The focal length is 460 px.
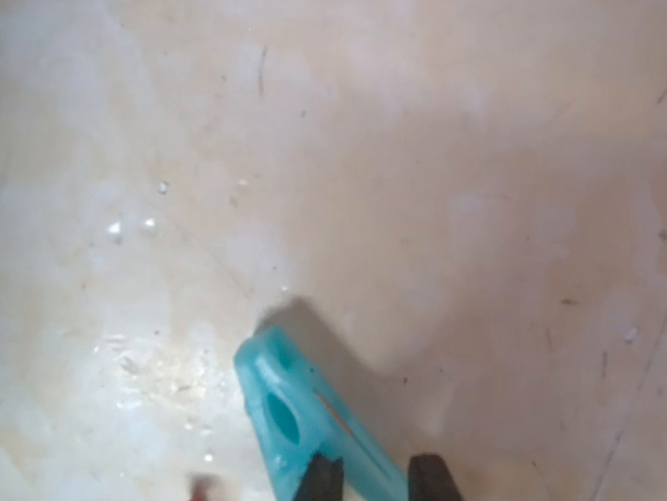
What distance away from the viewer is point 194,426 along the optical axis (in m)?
0.11

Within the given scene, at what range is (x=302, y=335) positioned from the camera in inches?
4.17

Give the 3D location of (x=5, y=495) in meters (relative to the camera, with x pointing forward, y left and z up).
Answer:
(0.124, 0.081, -0.057)

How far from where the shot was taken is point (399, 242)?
10.0 cm

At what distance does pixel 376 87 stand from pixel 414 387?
0.06 meters

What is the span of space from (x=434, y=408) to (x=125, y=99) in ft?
0.31

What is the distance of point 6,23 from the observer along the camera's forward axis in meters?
0.10

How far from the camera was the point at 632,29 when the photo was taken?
8.6cm

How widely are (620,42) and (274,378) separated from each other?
0.309 feet

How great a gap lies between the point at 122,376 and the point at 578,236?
4.23 inches

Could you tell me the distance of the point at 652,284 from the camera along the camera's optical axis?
9.4 centimetres

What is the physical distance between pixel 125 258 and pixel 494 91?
0.09 meters

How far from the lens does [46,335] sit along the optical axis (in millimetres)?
114

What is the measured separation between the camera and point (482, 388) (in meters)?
0.10

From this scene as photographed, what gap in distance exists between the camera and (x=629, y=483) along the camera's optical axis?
10.1 cm

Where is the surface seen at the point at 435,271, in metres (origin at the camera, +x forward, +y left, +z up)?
(0.100, -0.023, -0.004)

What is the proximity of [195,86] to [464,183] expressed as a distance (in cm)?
6.0

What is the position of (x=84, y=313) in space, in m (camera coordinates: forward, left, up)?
(0.112, 0.057, -0.013)
